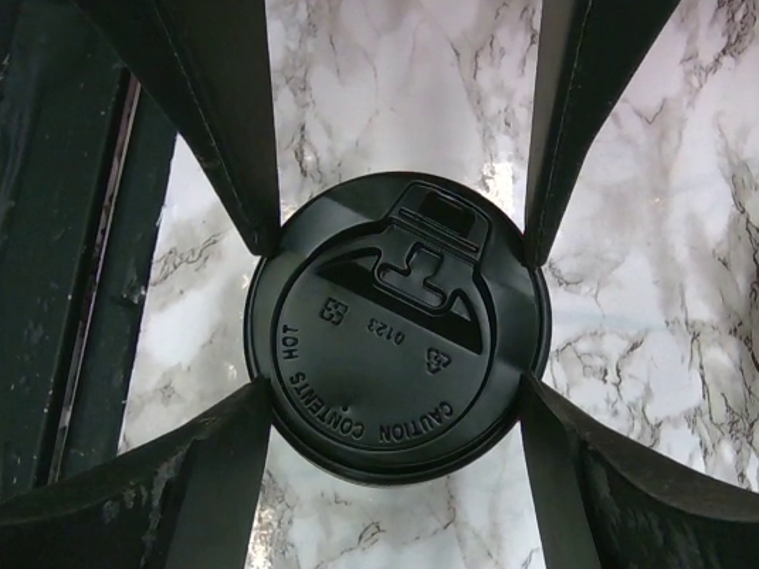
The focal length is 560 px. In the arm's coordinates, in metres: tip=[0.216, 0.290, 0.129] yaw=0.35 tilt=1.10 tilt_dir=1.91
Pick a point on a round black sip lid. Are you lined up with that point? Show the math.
Round black sip lid: pixel (399, 314)
Where the gripper would land if lowered straight down: (394, 397)
Gap right in the image ≈ 0.002 m
Gap up in the image ≈ 0.022 m
Image right, in the arm's axes = (cos(yaw), sin(yaw)) = (cos(0.35), sin(0.35)) = (0.939, 0.343)
Image up, in the arm's axes = (-sin(yaw), cos(yaw)) = (-0.343, 0.939)
Move = gap right × image right + gap up × image up = 0.002 × (0.939, 0.343) + 0.022 × (-0.343, 0.939) = (-0.006, 0.021) m
Target = tip + move = (0.216, 0.290) + (-0.006, 0.021) = (0.210, 0.311) m
Distance to move = √((-0.006)² + 0.021²) = 0.022 m
Lined up (within 0.02 m)? 0.022 ≥ 0.02, so no
